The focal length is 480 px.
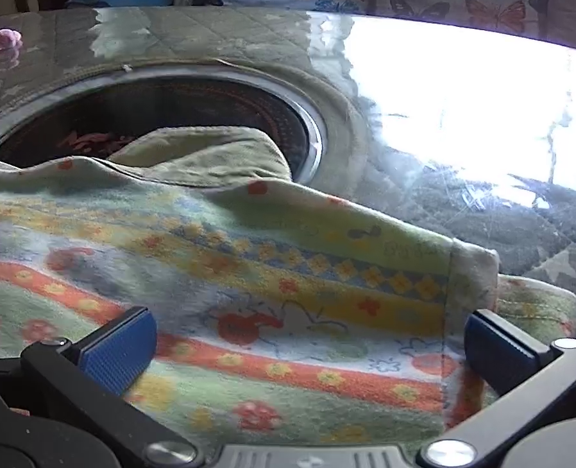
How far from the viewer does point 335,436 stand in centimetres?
12.8

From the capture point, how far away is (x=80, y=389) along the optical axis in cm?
7.3

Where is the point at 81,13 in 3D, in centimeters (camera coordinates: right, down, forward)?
(-30.2, -31.0, 58.8)

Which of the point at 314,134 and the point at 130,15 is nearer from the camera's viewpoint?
the point at 314,134

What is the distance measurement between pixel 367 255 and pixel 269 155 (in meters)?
0.088

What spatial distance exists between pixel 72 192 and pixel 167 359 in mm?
114

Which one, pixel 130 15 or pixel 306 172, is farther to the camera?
pixel 130 15

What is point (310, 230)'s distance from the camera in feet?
0.607

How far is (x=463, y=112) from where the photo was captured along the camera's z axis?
1.025 feet

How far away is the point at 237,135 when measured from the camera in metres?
0.258

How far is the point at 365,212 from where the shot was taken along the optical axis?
18.5 cm

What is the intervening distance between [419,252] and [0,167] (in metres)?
0.252

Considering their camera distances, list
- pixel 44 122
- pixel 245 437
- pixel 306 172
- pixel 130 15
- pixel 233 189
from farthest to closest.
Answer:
pixel 130 15, pixel 44 122, pixel 306 172, pixel 233 189, pixel 245 437

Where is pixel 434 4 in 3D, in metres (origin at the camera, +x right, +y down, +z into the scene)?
(0.505, -0.790, 1.462)

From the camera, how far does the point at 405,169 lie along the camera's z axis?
25.4 cm

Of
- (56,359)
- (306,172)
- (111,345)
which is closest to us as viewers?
(56,359)

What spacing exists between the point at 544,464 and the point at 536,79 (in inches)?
16.11

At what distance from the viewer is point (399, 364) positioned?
0.479 ft

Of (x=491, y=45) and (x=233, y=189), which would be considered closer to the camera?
(x=233, y=189)

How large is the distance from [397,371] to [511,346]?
44 mm

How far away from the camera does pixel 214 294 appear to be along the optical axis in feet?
0.543

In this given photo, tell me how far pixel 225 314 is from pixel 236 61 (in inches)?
11.58

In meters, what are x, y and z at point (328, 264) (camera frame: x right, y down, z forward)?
(0.015, 0.011, 0.176)
